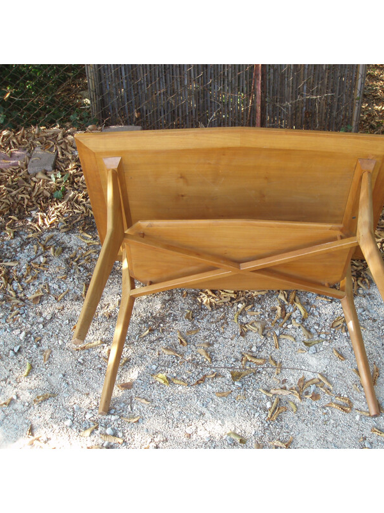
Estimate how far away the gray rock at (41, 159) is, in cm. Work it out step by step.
Endpoints: (29, 161), (55, 160)
True size ≈ 19.9 cm
Size in the image = √((55 - 29)² + (161 - 160)²) = 26 px
Focal length ≈ 470 px
Distance = focal length × true size / size in the image = 470 × 19.9 / 26 = 359.7 cm
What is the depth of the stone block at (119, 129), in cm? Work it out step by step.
Endpoints: (102, 129), (142, 127)
True size ≈ 31.4 cm
Size in the image = √((142 - 102)² + (129 - 127)²) = 40 px
Distance = focal length × true size / size in the image = 470 × 31.4 / 40 = 368.9 cm
